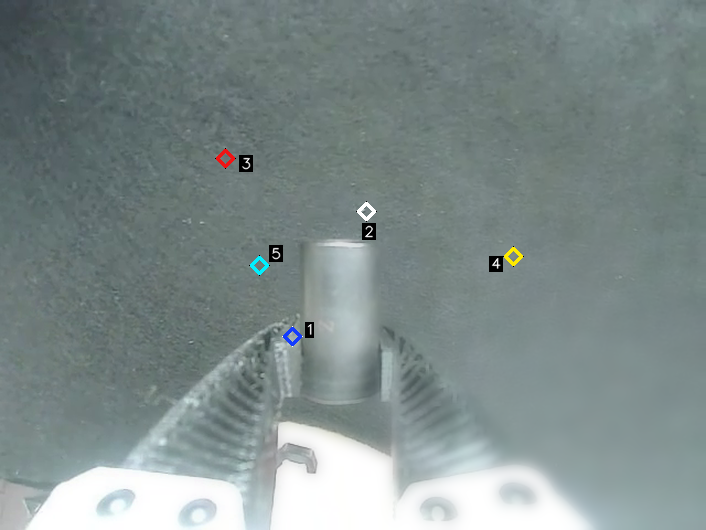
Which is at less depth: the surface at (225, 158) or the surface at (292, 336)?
Comparing the surface at (225, 158) with the surface at (292, 336), the nearer to the camera is the surface at (292, 336).

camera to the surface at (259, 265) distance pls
Relative to the camera, the surface at (259, 265) sits at a depth of 20.2 cm.

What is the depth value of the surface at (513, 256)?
Relative to the camera, the surface at (513, 256) sits at a depth of 20.1 cm.

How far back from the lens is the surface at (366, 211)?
The depth of the surface at (366, 211) is 19.7 cm.

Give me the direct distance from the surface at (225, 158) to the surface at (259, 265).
distance from the surface at (225, 158) to the surface at (259, 265) is roughly 4.4 cm

